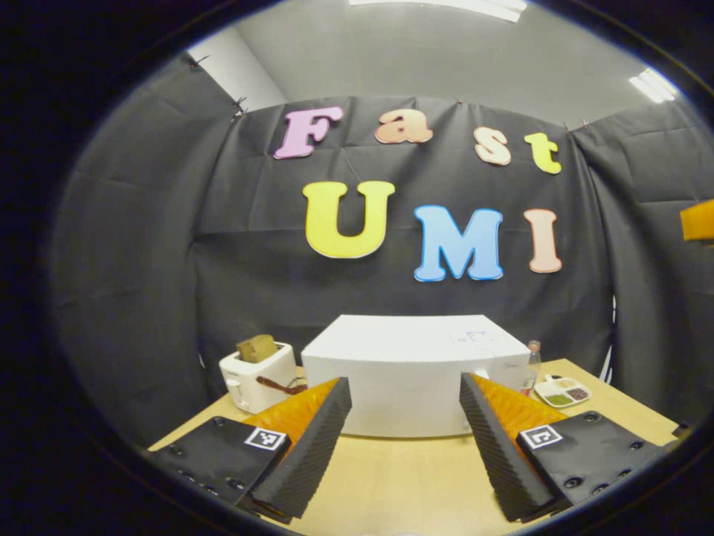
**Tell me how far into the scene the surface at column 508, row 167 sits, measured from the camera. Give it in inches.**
33.3 inches

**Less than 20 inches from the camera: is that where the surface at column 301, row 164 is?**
No

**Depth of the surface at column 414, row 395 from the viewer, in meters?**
0.377 meters

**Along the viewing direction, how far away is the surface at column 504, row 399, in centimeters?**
8.9 centimeters

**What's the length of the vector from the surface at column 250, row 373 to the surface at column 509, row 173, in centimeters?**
127.8 centimeters

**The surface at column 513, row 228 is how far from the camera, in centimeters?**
83.2 centimeters

